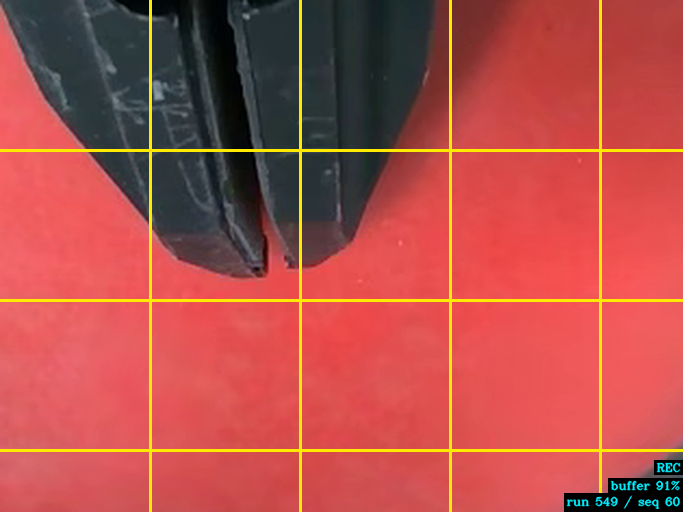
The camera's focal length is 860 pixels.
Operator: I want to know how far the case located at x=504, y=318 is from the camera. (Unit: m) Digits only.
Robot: 0.120
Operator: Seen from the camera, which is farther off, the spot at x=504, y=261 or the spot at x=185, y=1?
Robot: spot at x=504, y=261
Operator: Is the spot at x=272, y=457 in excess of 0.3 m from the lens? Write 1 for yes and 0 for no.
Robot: 0
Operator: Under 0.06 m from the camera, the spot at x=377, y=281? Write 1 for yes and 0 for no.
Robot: 0
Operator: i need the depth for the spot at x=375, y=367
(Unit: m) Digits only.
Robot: 0.126
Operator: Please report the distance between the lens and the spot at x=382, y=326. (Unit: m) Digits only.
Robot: 0.121
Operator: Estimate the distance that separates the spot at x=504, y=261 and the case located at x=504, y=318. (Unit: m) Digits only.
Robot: 0.010
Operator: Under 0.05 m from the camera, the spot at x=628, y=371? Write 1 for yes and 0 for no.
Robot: 0
